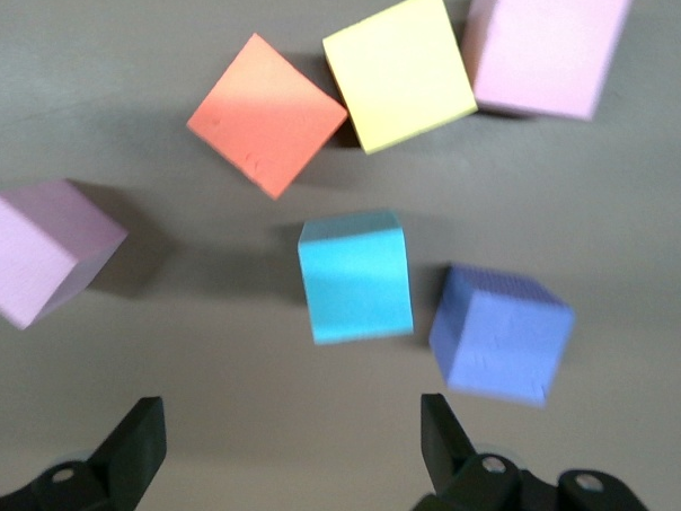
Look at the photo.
the orange block @ (264, 116) camera depth: 228 mm
wrist-cam TCP alignment to the yellow block @ (396, 64): Right by 48 mm; up by 140 mm
lateral correction for the blue block @ (354, 260): Right
finger alignment to the orange block @ (264, 116): Left by 19 mm; up by 117 mm
